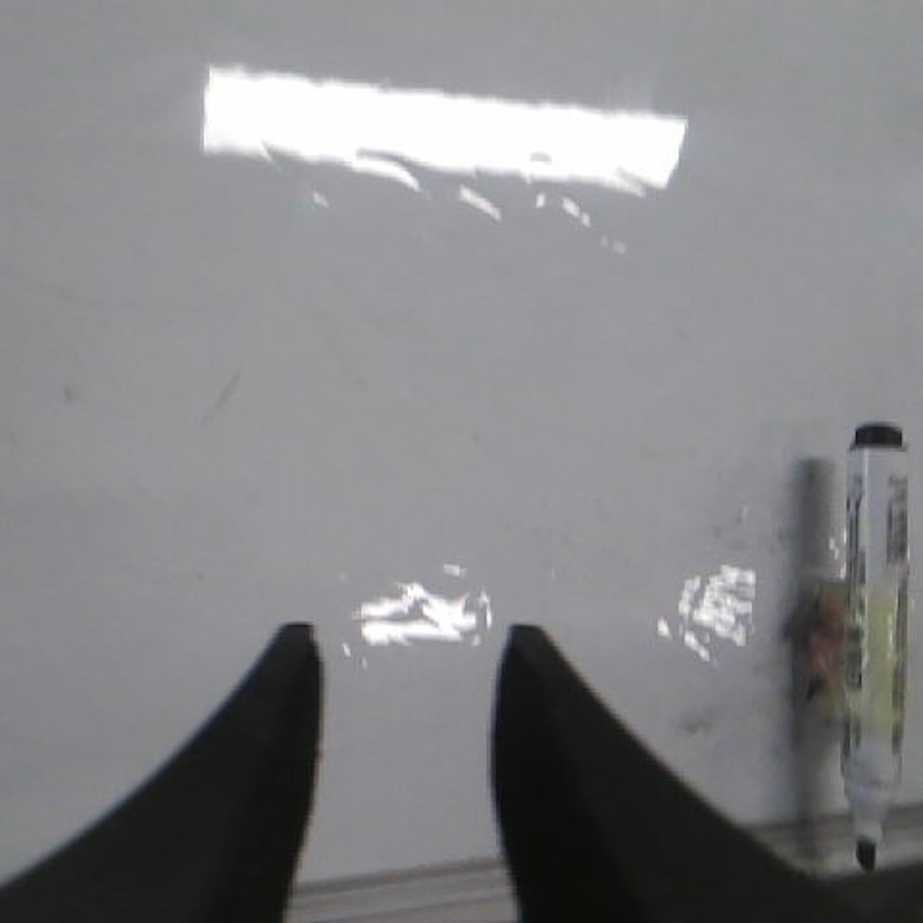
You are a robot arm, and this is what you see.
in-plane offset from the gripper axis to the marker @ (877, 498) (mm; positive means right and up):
[141, -49]
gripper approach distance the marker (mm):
160
